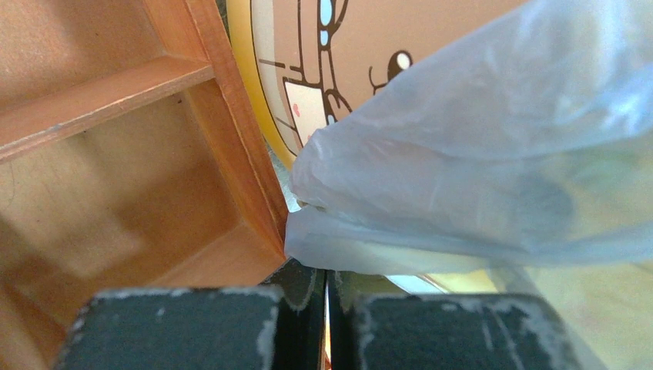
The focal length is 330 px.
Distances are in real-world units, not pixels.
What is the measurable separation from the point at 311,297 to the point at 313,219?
1.68 inches

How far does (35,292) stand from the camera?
119mm

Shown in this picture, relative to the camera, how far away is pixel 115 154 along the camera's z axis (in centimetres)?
12.0

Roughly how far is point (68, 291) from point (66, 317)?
0.039 feet

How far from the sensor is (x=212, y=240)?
6.20 inches

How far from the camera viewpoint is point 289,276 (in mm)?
87

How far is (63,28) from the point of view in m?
0.10

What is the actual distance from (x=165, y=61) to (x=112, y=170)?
0.05 metres

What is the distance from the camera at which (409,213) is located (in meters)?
0.10

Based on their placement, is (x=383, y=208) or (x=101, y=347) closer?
(x=101, y=347)

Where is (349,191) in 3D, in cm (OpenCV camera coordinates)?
(0.5, 0.2, 10.4)

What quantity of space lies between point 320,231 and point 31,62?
100 millimetres

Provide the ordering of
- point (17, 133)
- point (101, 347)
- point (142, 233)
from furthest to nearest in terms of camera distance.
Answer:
point (142, 233)
point (17, 133)
point (101, 347)

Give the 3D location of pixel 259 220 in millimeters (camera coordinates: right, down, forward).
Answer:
(-30, 14, 137)

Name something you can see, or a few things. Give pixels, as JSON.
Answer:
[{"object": "film", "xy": [477, 154]}, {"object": "printed bin wall", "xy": [346, 46]}]

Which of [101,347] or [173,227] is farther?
[173,227]

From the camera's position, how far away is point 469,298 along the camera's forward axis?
0.03 meters

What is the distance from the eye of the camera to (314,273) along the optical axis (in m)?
0.09
